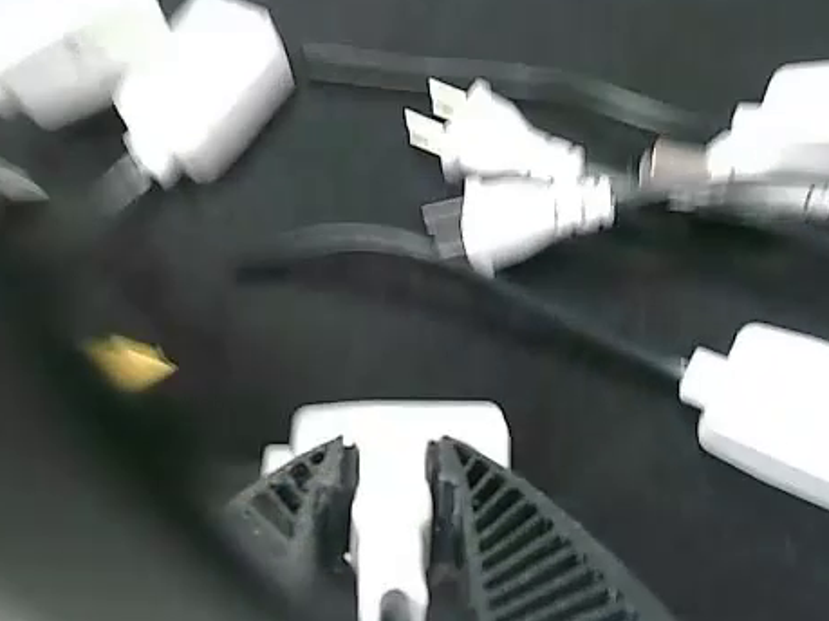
For the white corded block near (199, 96), is its width over 2.6 inches? True or false? false
What is the direct line distance between the white corded block near (199, 96) and the white plug near (484, 139)? around 3.3 inches
Longest side of the white corded block near (199, 96) — how long? around 2.3 inches
